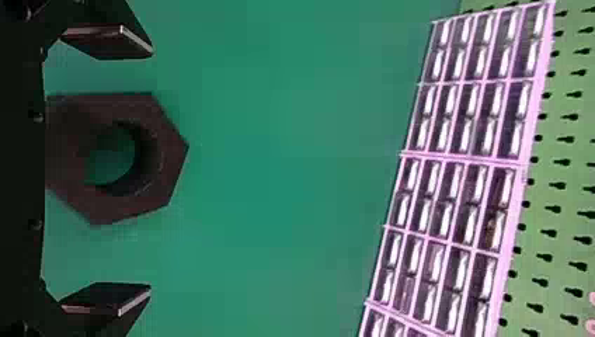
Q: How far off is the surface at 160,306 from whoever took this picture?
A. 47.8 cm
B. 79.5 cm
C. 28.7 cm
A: C. 28.7 cm
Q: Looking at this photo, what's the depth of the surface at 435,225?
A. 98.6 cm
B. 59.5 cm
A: B. 59.5 cm
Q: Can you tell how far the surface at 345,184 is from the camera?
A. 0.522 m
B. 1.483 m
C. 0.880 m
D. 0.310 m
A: A. 0.522 m
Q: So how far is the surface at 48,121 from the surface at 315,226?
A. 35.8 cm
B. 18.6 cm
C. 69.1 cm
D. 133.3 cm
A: A. 35.8 cm
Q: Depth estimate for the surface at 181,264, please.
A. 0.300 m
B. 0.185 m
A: A. 0.300 m
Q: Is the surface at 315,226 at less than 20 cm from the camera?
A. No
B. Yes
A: A. No
